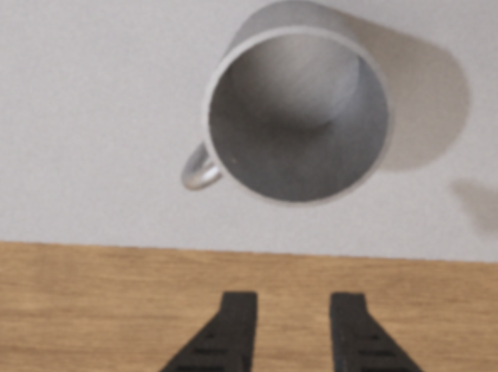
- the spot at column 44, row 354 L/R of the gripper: left
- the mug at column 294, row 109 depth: 308 mm
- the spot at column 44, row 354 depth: 396 mm
